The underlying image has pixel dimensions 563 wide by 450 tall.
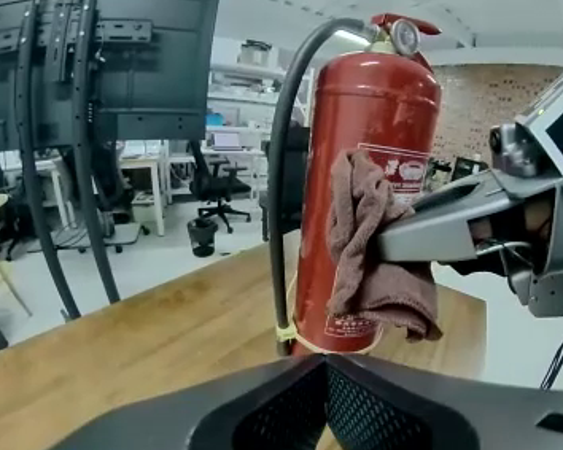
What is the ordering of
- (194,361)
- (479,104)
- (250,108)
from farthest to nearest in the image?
(250,108)
(479,104)
(194,361)

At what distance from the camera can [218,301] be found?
452 mm

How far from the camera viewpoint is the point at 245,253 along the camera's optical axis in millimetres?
629

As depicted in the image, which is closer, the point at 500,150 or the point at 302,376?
the point at 302,376

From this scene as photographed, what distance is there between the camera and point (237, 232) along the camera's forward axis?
2.44 m

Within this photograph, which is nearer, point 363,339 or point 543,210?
point 543,210

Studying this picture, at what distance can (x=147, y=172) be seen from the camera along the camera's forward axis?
283.8 cm

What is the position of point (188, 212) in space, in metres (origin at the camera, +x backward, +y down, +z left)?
(-2.858, -0.151, 1.116)

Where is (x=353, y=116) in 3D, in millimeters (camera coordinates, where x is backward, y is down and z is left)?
(-180, -89, -57)

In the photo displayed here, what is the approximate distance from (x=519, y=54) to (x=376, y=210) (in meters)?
3.99

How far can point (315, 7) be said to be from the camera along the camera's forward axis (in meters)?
2.70

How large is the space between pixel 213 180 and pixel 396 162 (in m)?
2.33

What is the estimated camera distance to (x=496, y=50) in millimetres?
2014

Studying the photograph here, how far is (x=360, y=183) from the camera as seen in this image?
162mm

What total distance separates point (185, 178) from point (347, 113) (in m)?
3.40

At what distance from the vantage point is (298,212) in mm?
1729

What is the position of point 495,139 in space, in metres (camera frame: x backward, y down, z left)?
(-0.123, -0.063, -0.148)

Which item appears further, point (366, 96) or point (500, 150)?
point (366, 96)

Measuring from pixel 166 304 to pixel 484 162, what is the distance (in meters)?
3.50

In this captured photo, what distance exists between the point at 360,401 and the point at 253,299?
40.7 cm

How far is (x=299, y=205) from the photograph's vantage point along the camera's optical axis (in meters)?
1.71

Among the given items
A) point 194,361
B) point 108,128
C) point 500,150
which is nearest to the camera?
point 500,150

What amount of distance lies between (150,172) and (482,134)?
14.431 ft
